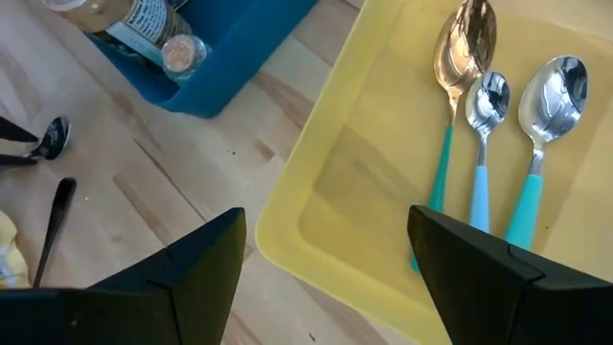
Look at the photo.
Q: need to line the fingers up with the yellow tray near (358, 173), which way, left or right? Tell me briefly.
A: Easy: right.
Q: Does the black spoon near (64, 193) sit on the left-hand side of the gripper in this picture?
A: yes
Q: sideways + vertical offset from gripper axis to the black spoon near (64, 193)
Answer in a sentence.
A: Move the gripper 25.5 centimetres left and 7.6 centimetres down.
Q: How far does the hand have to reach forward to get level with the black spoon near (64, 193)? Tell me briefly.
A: 19.0 centimetres in the pointing direction.
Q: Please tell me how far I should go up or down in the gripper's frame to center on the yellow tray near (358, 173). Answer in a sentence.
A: Shift 3.6 centimetres down.
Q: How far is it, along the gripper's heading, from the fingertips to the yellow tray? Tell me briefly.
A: 14.1 centimetres ahead.
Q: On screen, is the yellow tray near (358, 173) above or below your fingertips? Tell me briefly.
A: The yellow tray near (358, 173) appears above the fingertips in the picture.
